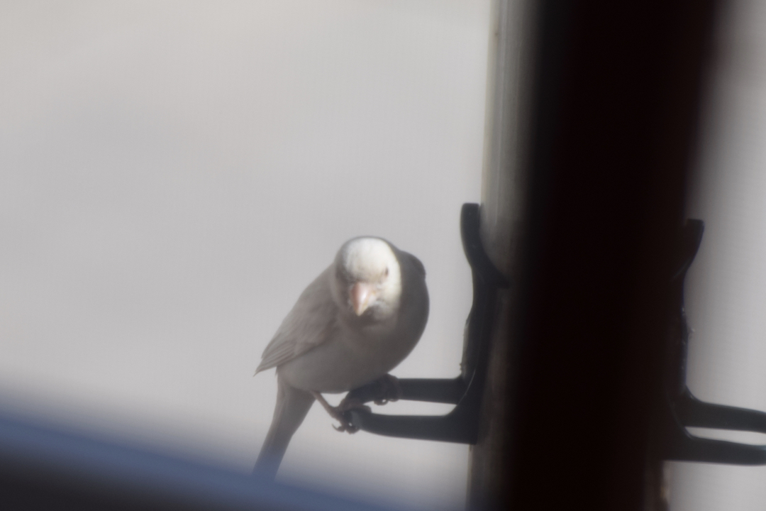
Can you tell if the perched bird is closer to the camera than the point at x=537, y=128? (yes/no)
no
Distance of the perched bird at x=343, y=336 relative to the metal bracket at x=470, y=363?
Somewhere around 10.9 cm.
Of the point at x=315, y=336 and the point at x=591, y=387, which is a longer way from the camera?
The point at x=315, y=336, it's more distant.
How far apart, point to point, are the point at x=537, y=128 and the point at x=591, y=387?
I get 10.2 cm.
